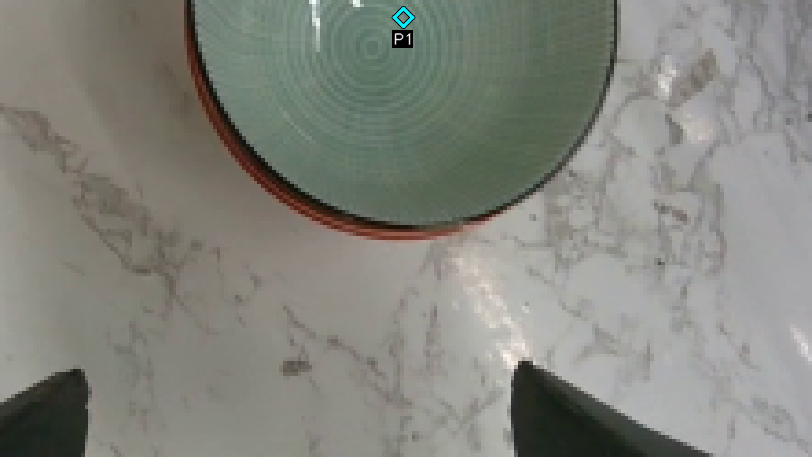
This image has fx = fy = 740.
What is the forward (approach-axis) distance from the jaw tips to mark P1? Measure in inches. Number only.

5.1

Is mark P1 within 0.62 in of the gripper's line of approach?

no

